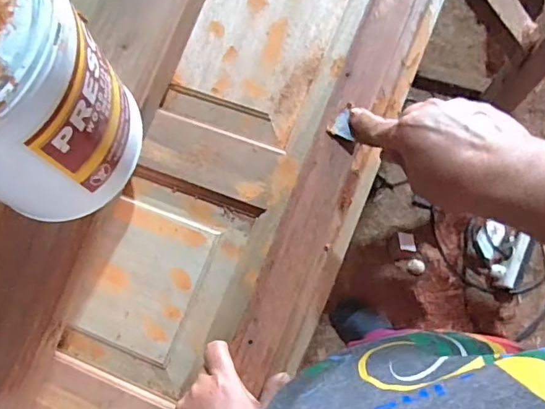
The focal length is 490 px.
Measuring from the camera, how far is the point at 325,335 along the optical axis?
120.3cm

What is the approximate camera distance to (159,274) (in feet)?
1.754

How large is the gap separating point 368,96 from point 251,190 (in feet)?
0.525

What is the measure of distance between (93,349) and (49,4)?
1.140 feet

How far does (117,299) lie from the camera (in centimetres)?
52.6

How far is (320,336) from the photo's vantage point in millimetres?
1199

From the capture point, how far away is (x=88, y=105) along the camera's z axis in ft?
1.310

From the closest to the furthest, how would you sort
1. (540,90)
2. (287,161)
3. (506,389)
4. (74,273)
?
(506,389), (74,273), (287,161), (540,90)

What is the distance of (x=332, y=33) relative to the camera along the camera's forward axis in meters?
0.615

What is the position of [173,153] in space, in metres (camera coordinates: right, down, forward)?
(-0.117, -0.056, 0.572)

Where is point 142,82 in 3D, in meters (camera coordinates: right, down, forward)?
(-0.146, -0.131, 0.552)

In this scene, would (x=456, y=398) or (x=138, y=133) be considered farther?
(x=138, y=133)

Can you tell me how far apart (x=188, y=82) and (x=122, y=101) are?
14.2cm

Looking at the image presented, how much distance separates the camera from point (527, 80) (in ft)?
3.082

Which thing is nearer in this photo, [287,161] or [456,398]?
[456,398]

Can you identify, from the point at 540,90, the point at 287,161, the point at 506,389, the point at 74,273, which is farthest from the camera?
the point at 540,90

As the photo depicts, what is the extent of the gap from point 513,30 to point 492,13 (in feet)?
0.210

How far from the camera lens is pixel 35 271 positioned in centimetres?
49.6

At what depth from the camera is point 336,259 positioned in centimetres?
52.6

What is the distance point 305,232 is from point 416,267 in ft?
2.942

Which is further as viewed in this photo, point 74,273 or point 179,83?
point 179,83

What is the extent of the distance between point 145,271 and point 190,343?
94 mm

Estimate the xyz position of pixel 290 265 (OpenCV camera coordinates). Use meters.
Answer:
(0.013, 0.055, 0.425)
